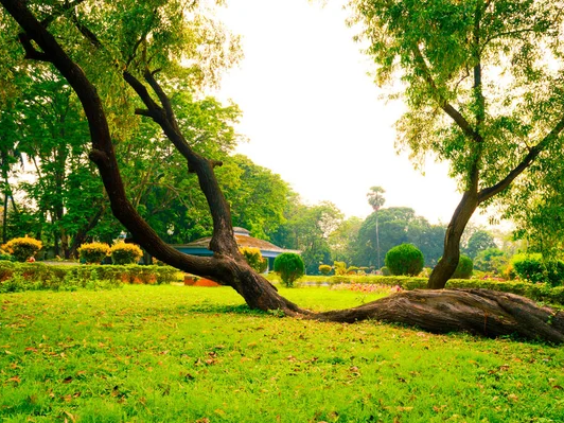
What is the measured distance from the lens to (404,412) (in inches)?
136

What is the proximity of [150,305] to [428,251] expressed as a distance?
67.0 meters

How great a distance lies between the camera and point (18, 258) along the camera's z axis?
20.0 m

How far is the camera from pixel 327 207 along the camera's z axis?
63673 mm

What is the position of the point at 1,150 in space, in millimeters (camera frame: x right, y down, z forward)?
(-17612, -3863, 26698)

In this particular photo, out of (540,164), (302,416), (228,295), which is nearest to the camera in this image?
(302,416)

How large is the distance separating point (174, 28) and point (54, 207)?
21.9 meters

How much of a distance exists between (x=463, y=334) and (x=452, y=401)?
3865 millimetres

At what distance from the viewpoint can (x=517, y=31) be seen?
1090 cm

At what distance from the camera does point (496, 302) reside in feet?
24.4

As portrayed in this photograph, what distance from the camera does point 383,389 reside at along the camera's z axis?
13.0 feet

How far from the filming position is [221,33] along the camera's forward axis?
39.9ft

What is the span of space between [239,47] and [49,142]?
17.4 metres

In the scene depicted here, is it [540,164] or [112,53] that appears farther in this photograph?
[540,164]

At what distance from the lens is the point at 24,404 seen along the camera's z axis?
3469mm

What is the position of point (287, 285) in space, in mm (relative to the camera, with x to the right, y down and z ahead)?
(320, 3969, 22265)

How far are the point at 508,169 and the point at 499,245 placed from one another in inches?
2609

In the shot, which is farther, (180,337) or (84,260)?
(84,260)

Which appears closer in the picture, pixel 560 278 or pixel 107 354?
pixel 107 354

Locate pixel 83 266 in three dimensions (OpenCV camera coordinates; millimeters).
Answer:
(-7693, 2138, 16365)

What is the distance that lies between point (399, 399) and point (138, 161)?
26.2 m

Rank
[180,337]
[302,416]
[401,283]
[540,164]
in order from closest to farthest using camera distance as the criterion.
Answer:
1. [302,416]
2. [180,337]
3. [540,164]
4. [401,283]

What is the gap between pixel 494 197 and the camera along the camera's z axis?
1212 centimetres
